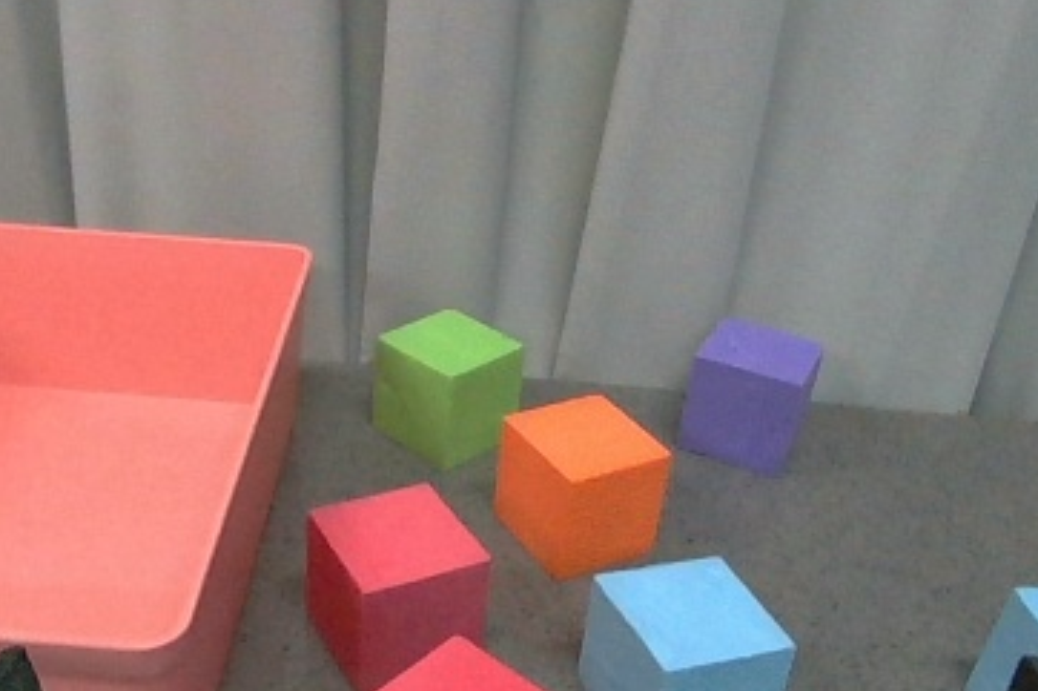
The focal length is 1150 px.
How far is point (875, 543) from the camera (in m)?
0.605
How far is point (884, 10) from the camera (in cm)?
60.4
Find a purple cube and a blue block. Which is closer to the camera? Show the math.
Purple cube: pixel (755, 368), depth ≈ 62.9 cm
Blue block: pixel (683, 660), depth ≈ 43.1 cm
Compare the depths: 43.1 < 62.9
Closer: blue block
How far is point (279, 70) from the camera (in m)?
0.644
